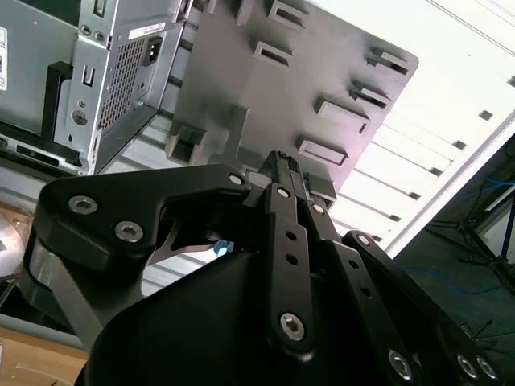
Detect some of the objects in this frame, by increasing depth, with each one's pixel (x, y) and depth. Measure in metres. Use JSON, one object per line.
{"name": "round metal part", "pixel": [397, 362], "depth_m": 0.065}
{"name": "round metal part", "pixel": [290, 323], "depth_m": 0.066}
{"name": "round metal part", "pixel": [128, 232], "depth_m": 0.074}
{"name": "round metal part", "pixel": [80, 204], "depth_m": 0.076}
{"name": "round metal part", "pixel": [465, 365], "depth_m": 0.078}
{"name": "round metal part", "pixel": [484, 365], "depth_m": 0.081}
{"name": "round metal part", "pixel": [234, 178], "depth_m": 0.118}
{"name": "round metal part", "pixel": [85, 30], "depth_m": 0.160}
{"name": "round metal part", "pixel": [98, 35], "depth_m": 0.161}
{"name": "metal computer case", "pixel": [80, 85], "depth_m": 0.175}
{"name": "round metal part", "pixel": [78, 117], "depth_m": 0.188}
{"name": "gray plastic panel", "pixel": [298, 69], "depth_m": 0.324}

